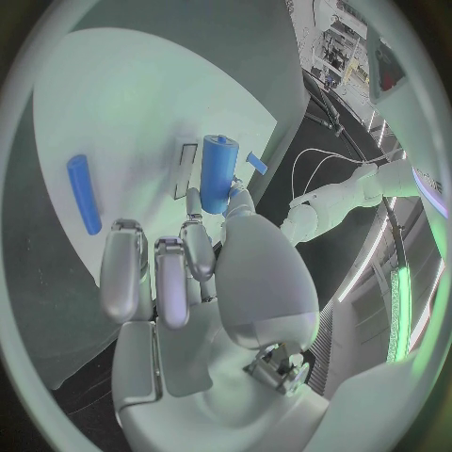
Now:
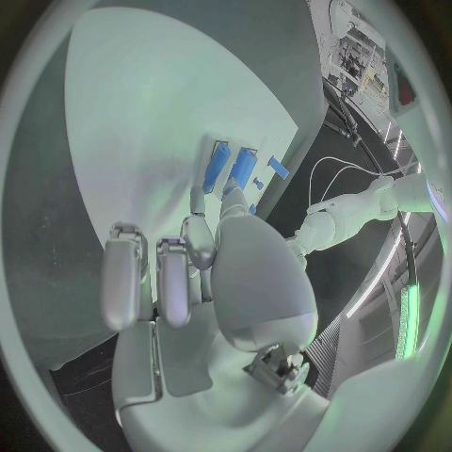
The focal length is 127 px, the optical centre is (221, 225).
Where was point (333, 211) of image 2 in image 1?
[316, 202]
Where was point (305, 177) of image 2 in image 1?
[287, 170]
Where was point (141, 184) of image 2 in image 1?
[116, 191]
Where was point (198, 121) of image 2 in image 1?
[168, 123]
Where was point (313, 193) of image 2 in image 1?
[295, 186]
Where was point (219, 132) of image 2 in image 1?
[192, 132]
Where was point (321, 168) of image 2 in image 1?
[303, 159]
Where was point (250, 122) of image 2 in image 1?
[225, 120]
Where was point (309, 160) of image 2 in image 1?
[291, 153]
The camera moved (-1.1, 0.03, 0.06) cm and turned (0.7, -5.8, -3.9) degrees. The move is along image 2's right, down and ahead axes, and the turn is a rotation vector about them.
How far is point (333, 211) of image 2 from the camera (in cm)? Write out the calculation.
In image 1: (316, 202)
Lens distortion: too large to triangulate
Depth by eye ≈ 28.0 cm
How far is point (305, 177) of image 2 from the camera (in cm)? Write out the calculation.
In image 1: (287, 170)
Lens distortion: too large to triangulate
Depth by eye ≈ 61.8 cm
